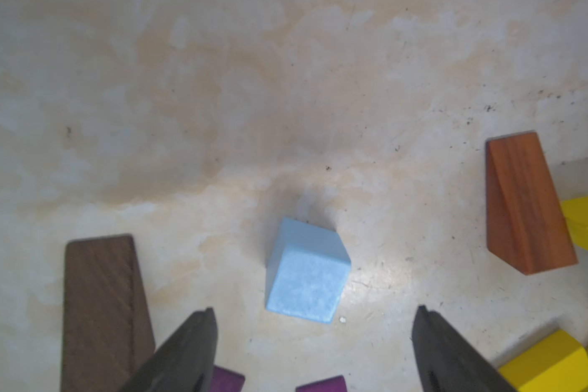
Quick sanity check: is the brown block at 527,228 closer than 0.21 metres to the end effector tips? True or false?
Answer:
true
